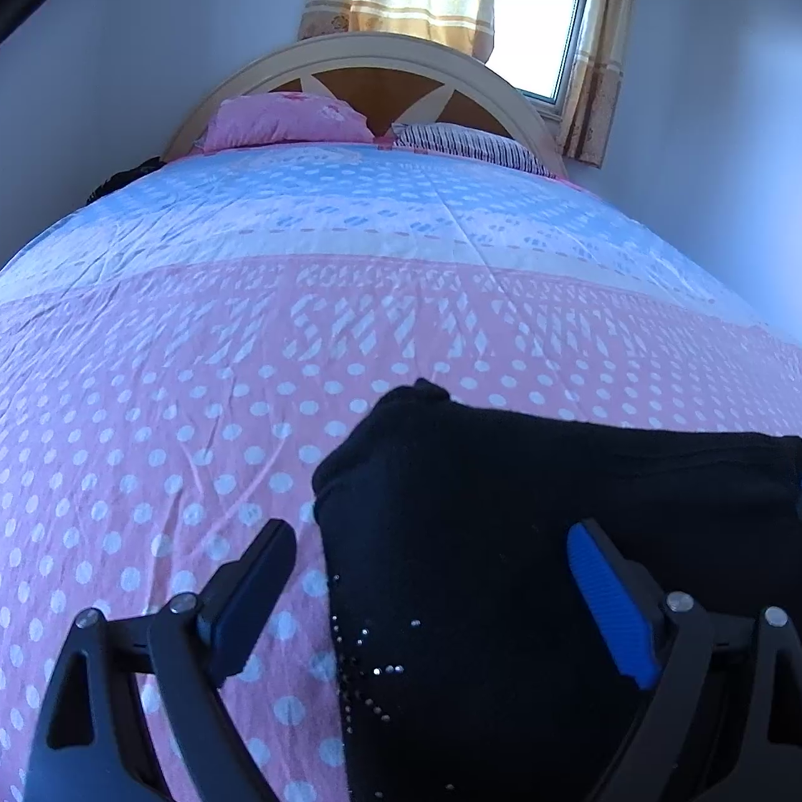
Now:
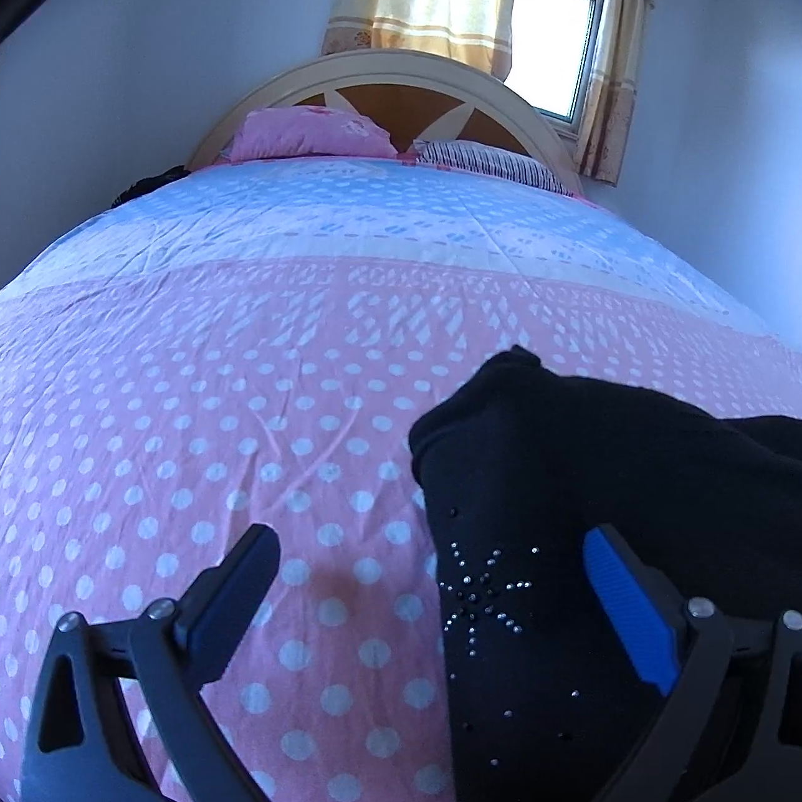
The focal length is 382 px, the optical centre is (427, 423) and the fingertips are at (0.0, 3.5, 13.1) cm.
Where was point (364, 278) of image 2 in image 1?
[313, 278]
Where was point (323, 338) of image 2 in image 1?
[260, 352]
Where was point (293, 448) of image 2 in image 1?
[216, 486]
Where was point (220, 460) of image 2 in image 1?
[147, 500]
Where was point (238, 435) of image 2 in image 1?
[165, 472]
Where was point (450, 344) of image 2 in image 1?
[397, 353]
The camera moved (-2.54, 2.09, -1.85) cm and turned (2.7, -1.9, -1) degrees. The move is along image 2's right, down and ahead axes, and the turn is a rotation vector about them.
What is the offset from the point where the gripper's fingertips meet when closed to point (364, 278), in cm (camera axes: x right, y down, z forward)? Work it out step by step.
Same point in image 1: (313, 278)
Lens distortion: too large to triangulate
Depth ~ 30.5 cm
Right of the camera ~ -5.3 cm
Down from the camera ~ -12.3 cm
Offset = (right, down, depth) - fingertips = (-5.3, -12.3, 30.5) - (0.0, 3.5, 13.1) = (-5.3, -15.8, 17.4) cm
Would the fingertips close on that exact spot? no
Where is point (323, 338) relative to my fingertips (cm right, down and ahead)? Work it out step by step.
Same point in image 1: (260, 352)
Lens distortion: too large to triangulate
Depth ~ 23.3 cm
Right of the camera ~ -6.6 cm
Down from the camera ~ -5.4 cm
Offset = (right, down, depth) - fingertips = (-6.6, -5.4, 23.3) - (0.0, 3.5, 13.1) = (-6.6, -8.9, 10.2) cm
Would the fingertips close on that exact spot? no
